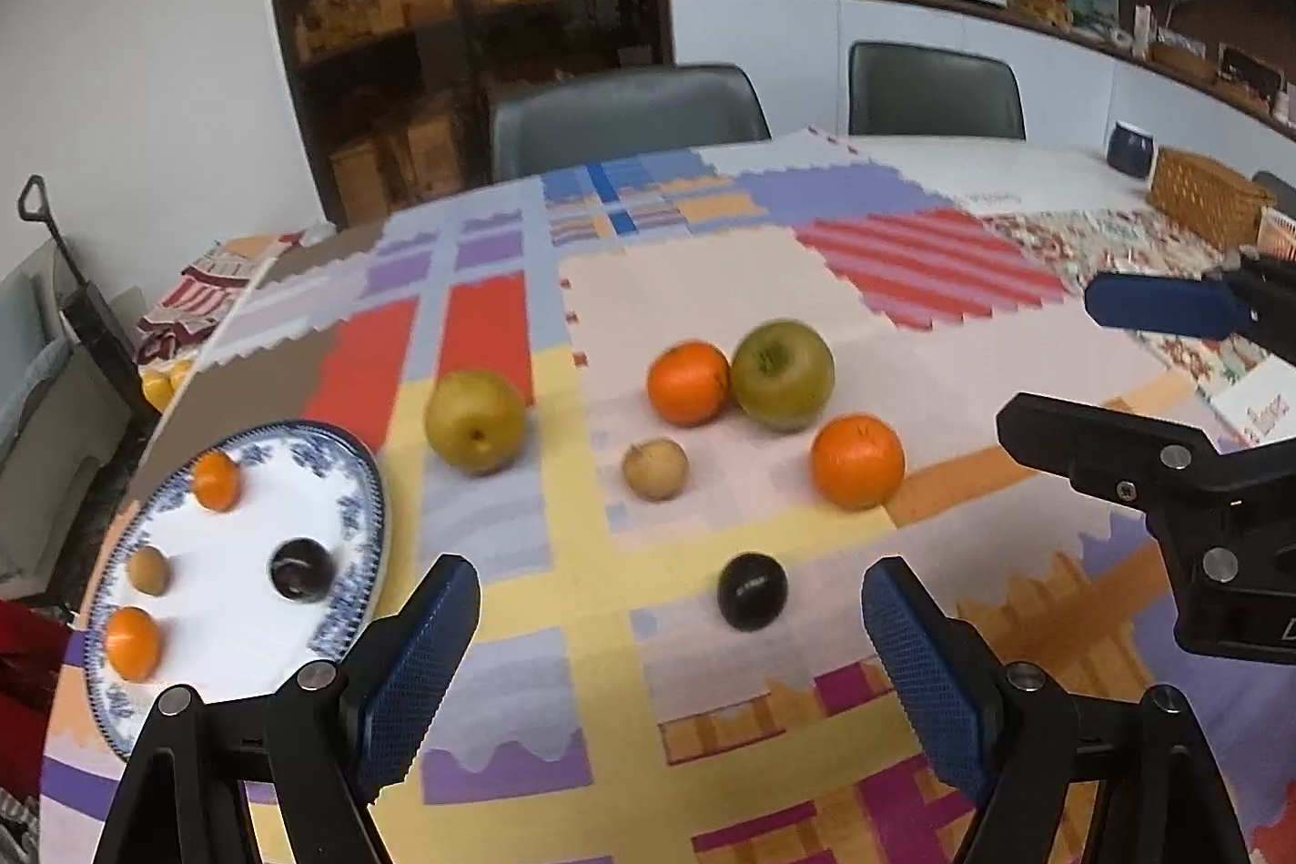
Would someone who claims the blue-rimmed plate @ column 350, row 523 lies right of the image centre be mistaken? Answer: Yes.
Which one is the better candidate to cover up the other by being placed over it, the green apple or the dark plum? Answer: The green apple.
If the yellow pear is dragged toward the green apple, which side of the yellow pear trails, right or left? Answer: Left.
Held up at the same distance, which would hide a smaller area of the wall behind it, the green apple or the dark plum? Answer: The dark plum.
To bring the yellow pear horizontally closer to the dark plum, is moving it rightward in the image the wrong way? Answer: No.
